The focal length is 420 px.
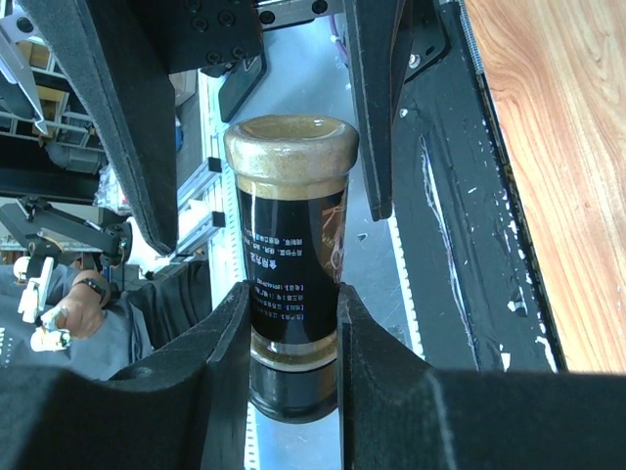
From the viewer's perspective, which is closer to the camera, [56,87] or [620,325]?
[620,325]

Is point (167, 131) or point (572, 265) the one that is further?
point (572, 265)

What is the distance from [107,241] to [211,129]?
1.095 ft

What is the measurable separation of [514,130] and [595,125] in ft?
0.20

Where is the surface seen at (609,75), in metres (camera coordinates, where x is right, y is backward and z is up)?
(0.209, -0.291, 0.112)

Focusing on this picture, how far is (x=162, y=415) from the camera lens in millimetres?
51

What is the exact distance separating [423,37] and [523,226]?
8.50 inches

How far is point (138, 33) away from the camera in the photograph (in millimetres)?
129

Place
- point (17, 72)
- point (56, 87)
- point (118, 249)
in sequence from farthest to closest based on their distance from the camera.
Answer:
1. point (56, 87)
2. point (118, 249)
3. point (17, 72)

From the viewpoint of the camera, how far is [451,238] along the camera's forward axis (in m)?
0.39

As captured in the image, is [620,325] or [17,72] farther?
[17,72]

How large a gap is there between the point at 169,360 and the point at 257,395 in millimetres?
70

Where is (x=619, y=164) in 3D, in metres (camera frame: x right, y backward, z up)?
(0.209, -0.283, 0.048)

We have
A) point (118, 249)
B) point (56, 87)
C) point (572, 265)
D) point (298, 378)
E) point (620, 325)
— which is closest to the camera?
point (298, 378)

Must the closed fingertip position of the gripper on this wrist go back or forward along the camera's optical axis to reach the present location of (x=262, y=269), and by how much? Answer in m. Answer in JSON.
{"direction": "back", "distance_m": 0.024}

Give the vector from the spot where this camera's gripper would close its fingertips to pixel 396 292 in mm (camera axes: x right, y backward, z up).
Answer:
(91, -282, -40)

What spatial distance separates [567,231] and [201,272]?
90.9cm

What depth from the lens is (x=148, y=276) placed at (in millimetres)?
1011

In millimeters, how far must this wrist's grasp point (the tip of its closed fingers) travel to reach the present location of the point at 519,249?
252

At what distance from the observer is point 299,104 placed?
604 mm

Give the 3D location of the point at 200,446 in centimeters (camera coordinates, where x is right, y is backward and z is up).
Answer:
(-1.7, -6.4, -3.2)

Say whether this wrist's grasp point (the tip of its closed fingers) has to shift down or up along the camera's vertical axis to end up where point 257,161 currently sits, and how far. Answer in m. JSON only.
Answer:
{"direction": "up", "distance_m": 0.038}

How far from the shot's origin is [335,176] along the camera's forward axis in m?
0.11

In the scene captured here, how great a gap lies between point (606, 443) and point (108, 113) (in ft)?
0.39

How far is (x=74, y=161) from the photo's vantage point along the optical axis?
4.39 meters

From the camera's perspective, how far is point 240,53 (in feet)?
0.52

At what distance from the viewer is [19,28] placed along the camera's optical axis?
0.65m
